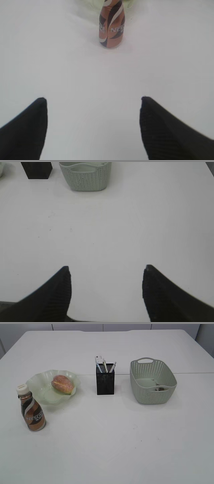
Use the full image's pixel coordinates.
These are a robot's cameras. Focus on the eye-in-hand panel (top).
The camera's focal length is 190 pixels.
sideways offset the bottle at (112, 16) vs gripper
I need it in meters.
right: 0.041 m
What forward advance puts the fingertips level with the bottle at (112, 16) in meters?
around 0.300 m
Quick one: in the hand's frame, is the bottle at (112, 16) up or down from the tool line, and how far in meters?
up: 0.015 m
